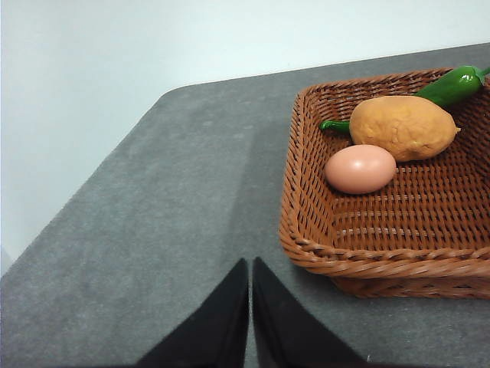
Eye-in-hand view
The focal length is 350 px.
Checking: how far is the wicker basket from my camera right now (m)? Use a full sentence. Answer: The depth of the wicker basket is 0.206 m.
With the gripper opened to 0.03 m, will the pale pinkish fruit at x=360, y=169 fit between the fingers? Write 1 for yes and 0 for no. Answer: 0
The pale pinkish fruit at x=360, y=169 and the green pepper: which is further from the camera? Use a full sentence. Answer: Looking at the pale pinkish fruit at x=360, y=169 and the green pepper, the one further back is the green pepper.
